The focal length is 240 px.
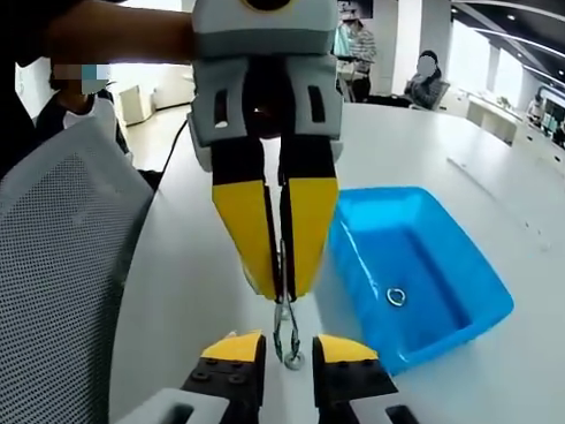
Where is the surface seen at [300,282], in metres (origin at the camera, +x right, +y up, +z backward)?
(0.007, -0.027, -0.089)

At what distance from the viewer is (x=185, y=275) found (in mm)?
213

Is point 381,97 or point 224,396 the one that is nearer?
point 224,396

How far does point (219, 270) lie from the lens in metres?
0.22

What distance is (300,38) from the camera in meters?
0.11

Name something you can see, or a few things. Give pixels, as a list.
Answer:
- tweezers (288, 313)

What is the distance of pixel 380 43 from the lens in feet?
10.71

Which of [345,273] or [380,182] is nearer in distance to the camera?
[345,273]

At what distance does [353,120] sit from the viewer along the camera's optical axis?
0.61 meters

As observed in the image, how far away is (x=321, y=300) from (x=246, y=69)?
0.18 meters

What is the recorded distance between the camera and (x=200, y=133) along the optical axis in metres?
0.10

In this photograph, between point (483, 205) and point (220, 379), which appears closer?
point (220, 379)

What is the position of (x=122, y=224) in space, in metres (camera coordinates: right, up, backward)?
(-0.206, -0.012, -0.264)

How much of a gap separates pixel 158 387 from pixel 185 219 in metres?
0.20

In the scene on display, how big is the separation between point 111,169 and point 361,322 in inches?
13.31

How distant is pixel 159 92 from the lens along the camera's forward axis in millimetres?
3679

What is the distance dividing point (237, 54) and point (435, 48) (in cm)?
479.4

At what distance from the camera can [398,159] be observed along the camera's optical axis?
1.370 ft
